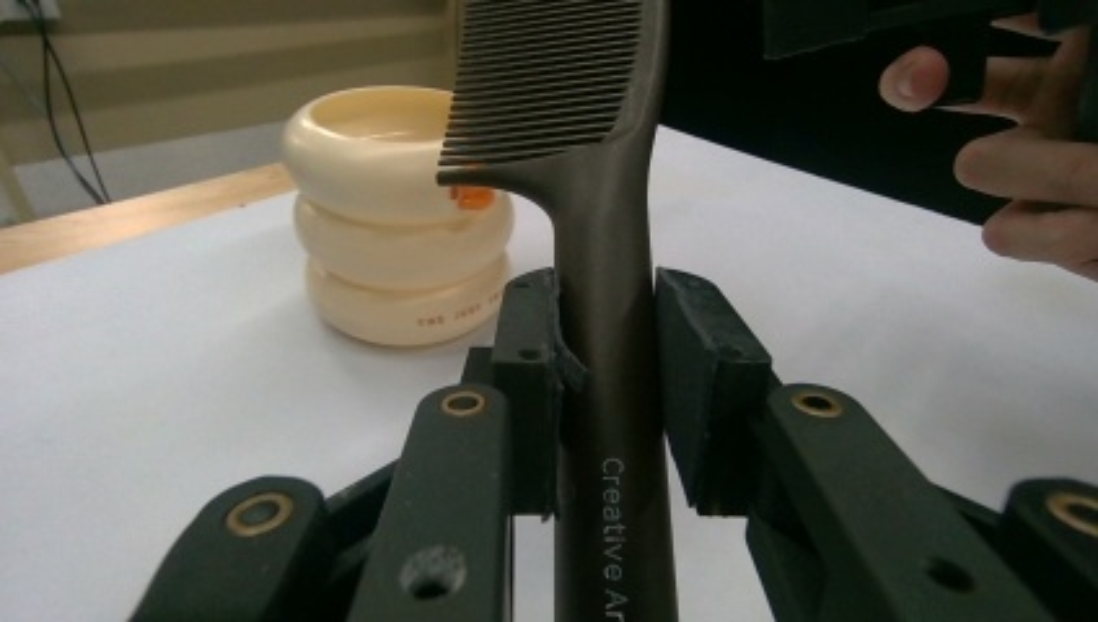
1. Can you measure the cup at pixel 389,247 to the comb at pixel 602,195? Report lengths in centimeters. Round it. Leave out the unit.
16
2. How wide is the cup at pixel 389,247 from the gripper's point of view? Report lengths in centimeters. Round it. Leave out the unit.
10
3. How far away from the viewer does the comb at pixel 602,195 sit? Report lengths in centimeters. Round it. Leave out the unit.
10
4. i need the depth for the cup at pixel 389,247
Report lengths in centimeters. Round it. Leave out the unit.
23
